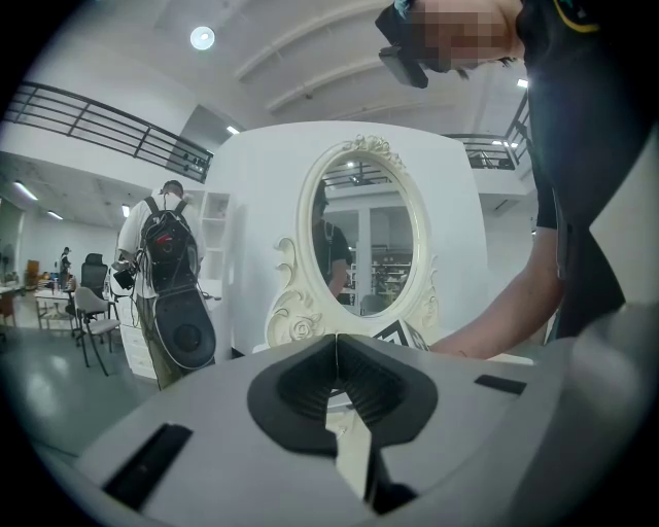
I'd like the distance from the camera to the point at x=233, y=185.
197.0 cm
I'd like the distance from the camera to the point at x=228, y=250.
157.4 cm
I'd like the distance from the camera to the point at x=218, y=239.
149.2 cm
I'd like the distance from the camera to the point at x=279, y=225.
148.5 cm
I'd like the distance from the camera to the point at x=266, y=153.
177.3 cm
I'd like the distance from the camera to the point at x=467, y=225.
74.6 cm
